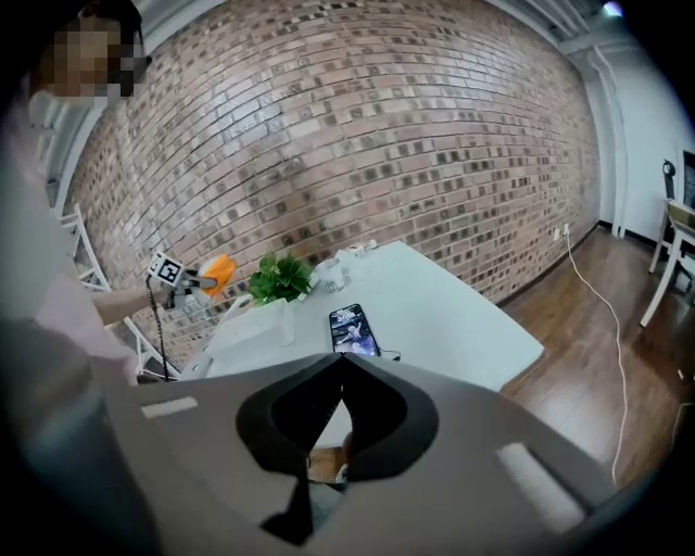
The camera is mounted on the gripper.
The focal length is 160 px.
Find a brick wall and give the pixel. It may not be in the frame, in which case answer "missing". (359, 141)
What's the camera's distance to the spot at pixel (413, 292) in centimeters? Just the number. 35
